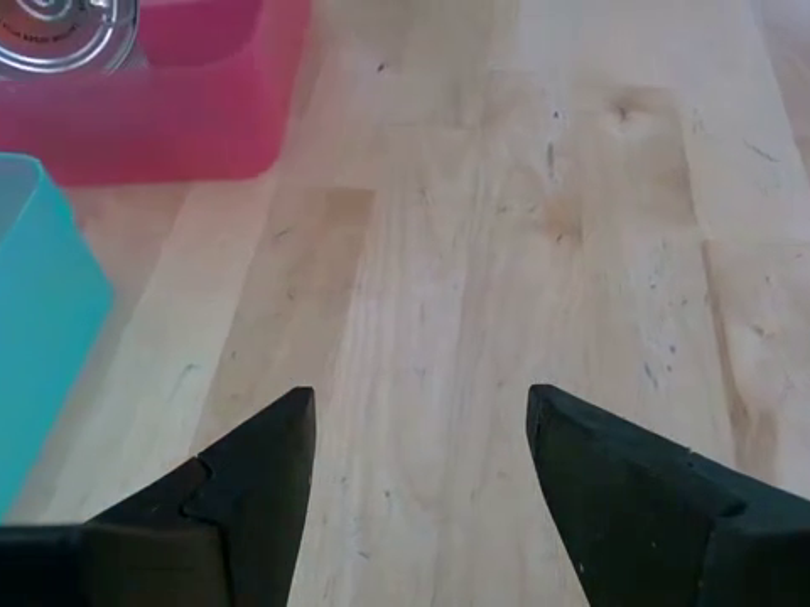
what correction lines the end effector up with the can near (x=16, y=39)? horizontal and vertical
Left 18.6 centimeters; up 9.0 centimeters.

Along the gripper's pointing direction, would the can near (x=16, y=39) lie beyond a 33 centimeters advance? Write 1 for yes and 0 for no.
0

